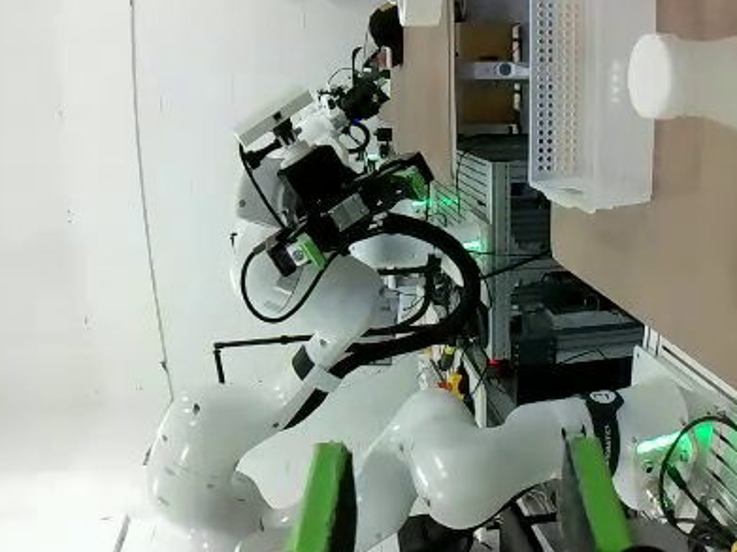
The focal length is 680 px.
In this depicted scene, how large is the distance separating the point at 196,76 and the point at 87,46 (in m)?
0.786

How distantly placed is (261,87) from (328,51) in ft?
1.701

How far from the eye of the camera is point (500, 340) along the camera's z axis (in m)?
1.956

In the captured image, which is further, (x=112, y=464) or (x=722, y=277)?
(x=112, y=464)

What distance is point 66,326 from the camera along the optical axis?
4.504 metres

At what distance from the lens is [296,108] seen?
0.606 m

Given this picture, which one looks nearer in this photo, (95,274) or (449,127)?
(449,127)

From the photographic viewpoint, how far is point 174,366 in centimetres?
472.9

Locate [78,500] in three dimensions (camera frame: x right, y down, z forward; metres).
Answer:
(-1.662, 1.243, 3.481)

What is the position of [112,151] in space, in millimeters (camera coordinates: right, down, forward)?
(-1722, -830, 4305)

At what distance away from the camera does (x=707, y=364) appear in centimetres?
59.7

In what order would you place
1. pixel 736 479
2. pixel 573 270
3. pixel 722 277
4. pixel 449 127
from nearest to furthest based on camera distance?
pixel 722 277 → pixel 736 479 → pixel 573 270 → pixel 449 127

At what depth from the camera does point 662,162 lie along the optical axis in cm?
66.1

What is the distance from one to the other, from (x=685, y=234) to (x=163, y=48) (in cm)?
422.5

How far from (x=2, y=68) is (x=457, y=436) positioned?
4.402 meters

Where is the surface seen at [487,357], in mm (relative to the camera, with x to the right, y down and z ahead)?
(352, 242, 2000)

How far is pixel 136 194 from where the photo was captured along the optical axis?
441.0cm

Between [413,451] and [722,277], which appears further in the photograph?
[413,451]

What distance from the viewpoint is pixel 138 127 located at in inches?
169.59

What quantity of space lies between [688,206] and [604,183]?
0.313ft

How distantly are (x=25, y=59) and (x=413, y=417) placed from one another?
13.978ft

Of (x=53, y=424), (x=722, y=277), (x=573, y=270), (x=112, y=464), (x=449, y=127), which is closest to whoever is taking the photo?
(x=722, y=277)

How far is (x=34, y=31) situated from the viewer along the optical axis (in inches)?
157.44
